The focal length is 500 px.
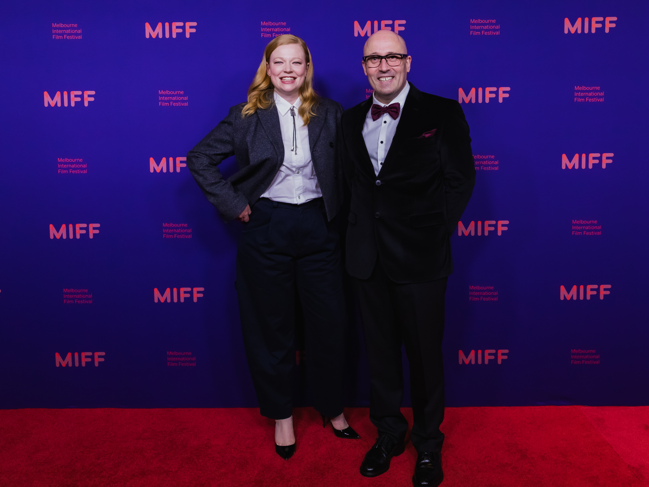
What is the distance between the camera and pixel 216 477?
6.83ft

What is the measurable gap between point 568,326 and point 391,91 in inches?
61.9

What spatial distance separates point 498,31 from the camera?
7.81 feet

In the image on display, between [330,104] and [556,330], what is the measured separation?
64.7 inches

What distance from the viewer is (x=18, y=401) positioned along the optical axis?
273 cm

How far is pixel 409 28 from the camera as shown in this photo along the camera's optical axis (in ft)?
7.84

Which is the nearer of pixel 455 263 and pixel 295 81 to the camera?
pixel 295 81

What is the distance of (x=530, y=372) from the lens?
259cm

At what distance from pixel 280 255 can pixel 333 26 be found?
1.15m

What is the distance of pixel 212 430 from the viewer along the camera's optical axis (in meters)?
2.47

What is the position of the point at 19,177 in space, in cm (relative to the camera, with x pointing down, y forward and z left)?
(-34, 259, 156)

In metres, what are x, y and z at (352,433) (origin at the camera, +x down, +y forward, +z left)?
(0.90, 2.35, -0.13)

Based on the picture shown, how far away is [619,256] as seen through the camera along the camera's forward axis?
2491 millimetres

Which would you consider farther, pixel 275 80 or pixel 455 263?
pixel 455 263

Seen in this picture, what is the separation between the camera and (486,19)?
7.81 feet

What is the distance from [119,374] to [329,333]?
1.24m

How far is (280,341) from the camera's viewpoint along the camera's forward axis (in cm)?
227

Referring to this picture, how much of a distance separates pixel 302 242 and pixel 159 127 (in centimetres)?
100

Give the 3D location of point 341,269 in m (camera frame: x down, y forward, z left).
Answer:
(0.12, 2.28, -0.08)

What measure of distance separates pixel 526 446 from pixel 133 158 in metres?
2.35
